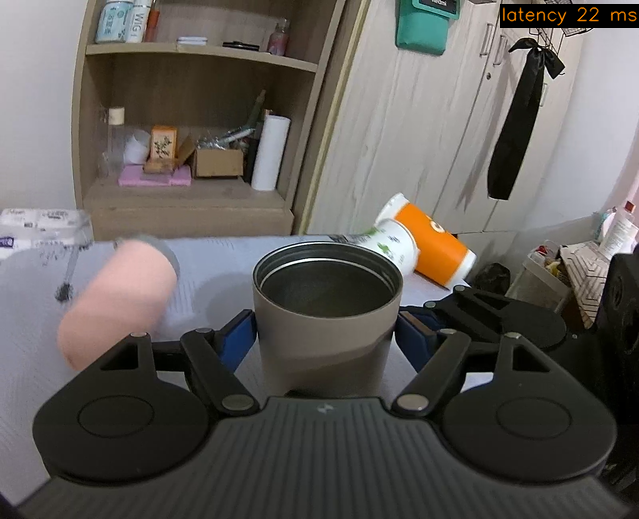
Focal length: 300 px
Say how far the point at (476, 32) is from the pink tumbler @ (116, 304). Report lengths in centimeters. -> 84.8
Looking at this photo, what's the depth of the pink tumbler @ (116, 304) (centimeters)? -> 15.2
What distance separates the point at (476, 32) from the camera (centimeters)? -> 52.2
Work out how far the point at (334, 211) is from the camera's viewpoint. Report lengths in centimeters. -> 66.7
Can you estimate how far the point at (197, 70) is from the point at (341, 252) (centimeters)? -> 74.2
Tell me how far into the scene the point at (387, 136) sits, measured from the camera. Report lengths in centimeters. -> 60.9
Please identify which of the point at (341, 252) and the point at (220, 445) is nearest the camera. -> point at (220, 445)
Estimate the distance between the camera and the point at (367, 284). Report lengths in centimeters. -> 17.0
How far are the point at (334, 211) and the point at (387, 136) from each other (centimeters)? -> 20.6
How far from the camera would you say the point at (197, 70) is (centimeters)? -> 63.7
